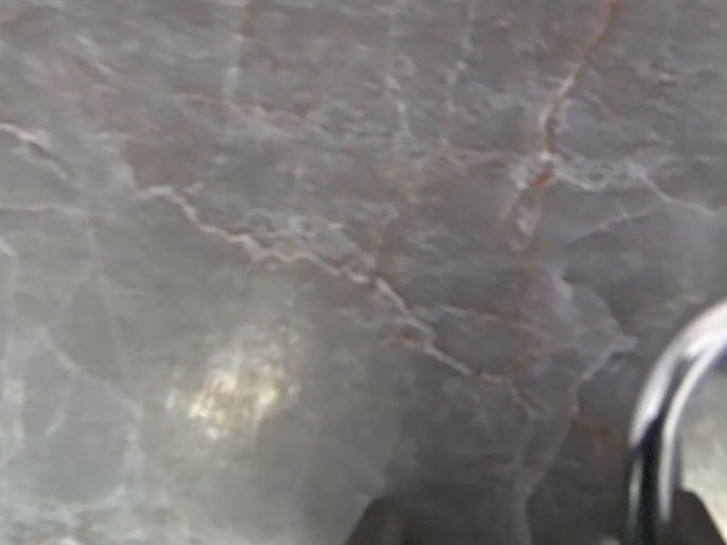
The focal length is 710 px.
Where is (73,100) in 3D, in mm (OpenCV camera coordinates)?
(-34, -20, 93)

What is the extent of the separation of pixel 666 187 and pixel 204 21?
0.194 ft

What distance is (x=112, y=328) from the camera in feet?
0.339

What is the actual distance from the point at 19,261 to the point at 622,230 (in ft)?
0.251

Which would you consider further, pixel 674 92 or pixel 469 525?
pixel 469 525

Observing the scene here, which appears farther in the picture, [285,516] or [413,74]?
[285,516]

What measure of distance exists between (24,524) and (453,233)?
0.071 m

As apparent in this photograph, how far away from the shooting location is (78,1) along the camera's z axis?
0.089 m

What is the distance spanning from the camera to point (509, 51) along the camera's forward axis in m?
0.080

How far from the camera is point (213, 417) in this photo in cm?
10.5

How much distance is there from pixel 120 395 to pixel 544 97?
67 millimetres

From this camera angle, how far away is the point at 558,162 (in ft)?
0.275

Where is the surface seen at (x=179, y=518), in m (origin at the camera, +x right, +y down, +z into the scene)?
(-0.023, 0.030, 0.112)

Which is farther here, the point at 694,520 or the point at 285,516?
the point at 285,516

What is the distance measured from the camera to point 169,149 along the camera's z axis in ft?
0.305

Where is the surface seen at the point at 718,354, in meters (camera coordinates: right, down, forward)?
(0.045, 0.010, 0.085)

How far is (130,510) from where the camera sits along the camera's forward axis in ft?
0.371

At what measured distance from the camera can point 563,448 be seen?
0.319 ft

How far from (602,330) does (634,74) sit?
0.032m

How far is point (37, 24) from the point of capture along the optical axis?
0.091 m

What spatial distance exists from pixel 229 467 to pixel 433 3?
6.5cm
